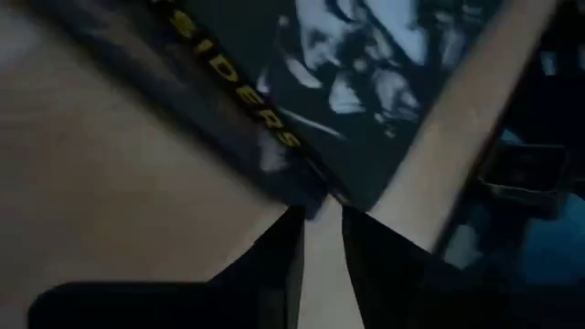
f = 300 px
Q: Judging by depth only, is the point at (x=221, y=155) nearer to the viewer than the point at (x=428, y=282)? (yes/no)
A: No
Q: Can you tell me whether the point at (x=80, y=102) or the point at (x=333, y=127) is closer to the camera?
A: The point at (x=80, y=102)
Q: For this image, determine the depth of the point at (x=183, y=110).
A: Around 10.0 centimeters
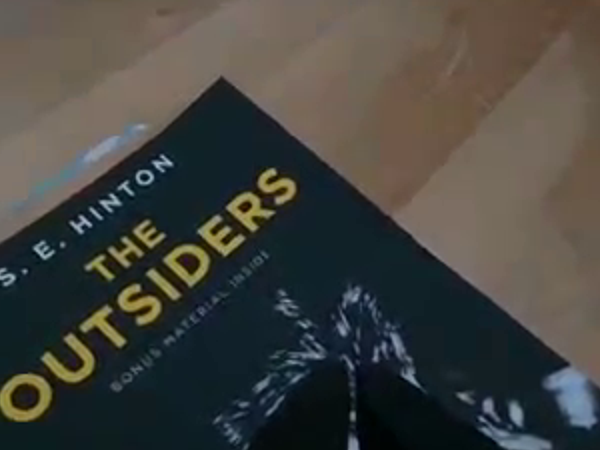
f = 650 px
Q: Judging by depth only, is the point at (x=541, y=153) nearer to the viewer than the point at (x=439, y=437)? (yes/no)
A: No
Q: Can you tell me whether the point at (x=161, y=85) or the point at (x=5, y=313) is closer to the camera?
A: The point at (x=5, y=313)
Q: For this image, determine the depth of the point at (x=337, y=141).
A: Around 28.9 centimeters
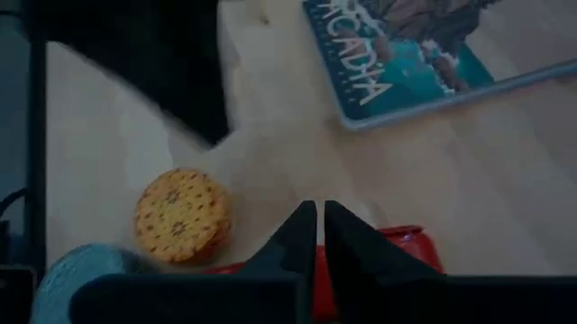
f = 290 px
Q: Judging by depth only, is the point at (x=224, y=256) nearer to the viewer than the point at (x=271, y=109)? (yes/no)
A: Yes
Q: Can you tell me whether the point at (x=263, y=250) or the point at (x=521, y=208) is closer to the camera?
A: The point at (x=263, y=250)
Q: For this image, determine the depth of the point at (x=235, y=257).
A: Around 21.0 centimeters
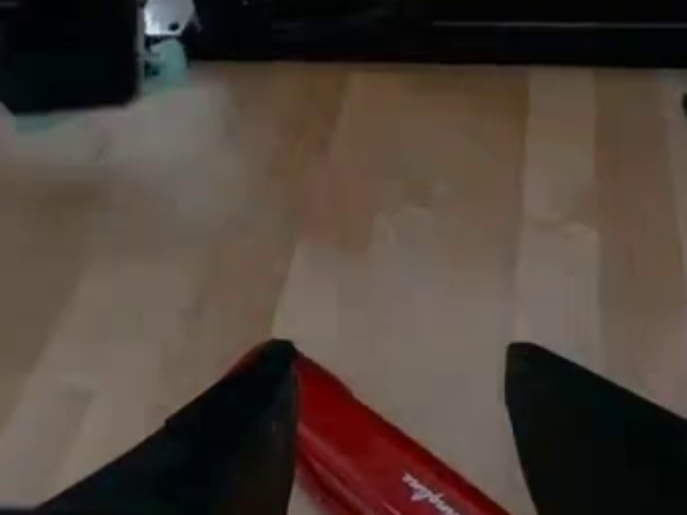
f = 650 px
Q: Judging by depth only, is the point at (x=45, y=315) nearer to the viewer than the point at (x=477, y=21)? (yes/no)
A: Yes
Q: For this image, determine the depth of the point at (x=513, y=185).
A: Around 40.5 centimeters
